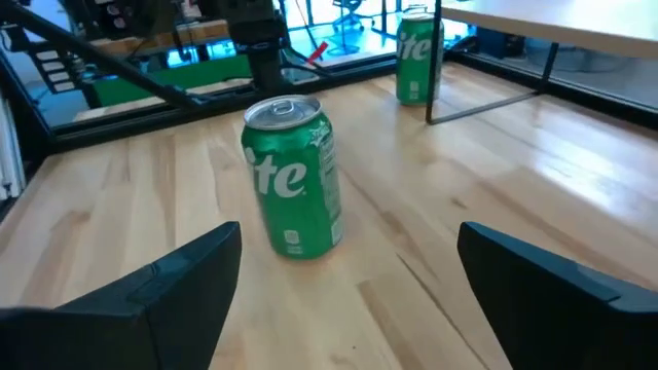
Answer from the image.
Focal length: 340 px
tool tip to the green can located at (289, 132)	0.122 metres
